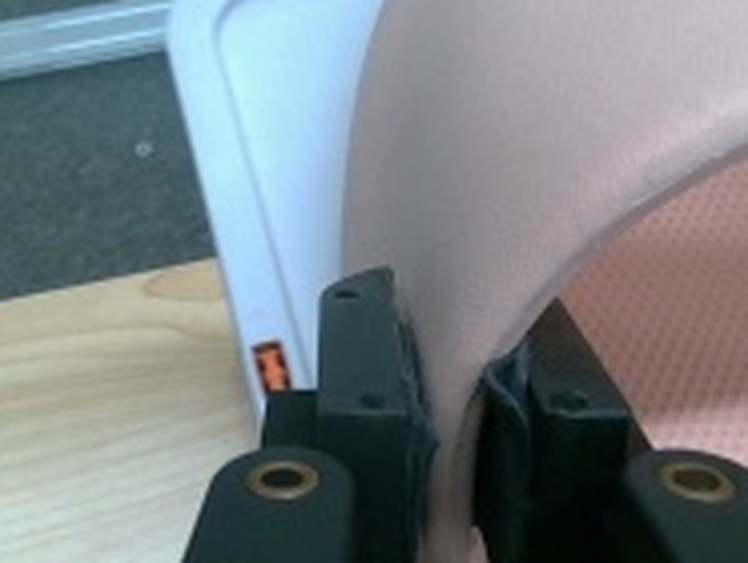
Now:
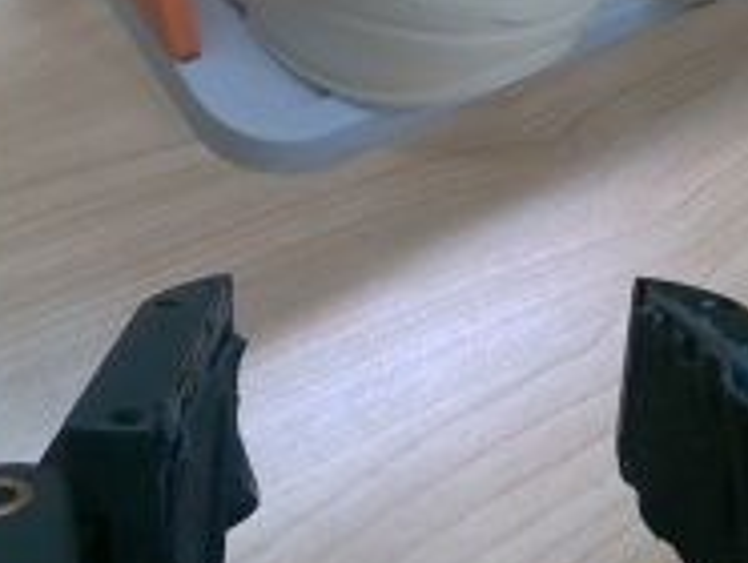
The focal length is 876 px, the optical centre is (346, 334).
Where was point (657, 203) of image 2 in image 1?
out of view
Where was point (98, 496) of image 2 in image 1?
on the gripper
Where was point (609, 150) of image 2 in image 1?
out of view
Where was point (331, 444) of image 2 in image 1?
out of view
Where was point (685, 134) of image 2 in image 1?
out of view
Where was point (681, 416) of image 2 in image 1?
on the gripper
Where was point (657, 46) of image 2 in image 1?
out of view
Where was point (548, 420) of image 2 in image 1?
out of view
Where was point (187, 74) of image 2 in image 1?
out of view
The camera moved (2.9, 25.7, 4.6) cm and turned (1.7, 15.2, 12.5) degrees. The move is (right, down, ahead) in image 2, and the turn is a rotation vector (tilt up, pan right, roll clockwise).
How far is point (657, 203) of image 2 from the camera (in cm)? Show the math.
Match in image 1: out of view, so can't triangulate
Estimated depth ≈ 22.5 cm
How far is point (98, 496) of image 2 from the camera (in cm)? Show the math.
Match in image 1: it moves with the camera, so can't triangulate
Estimated depth ≈ 7.5 cm
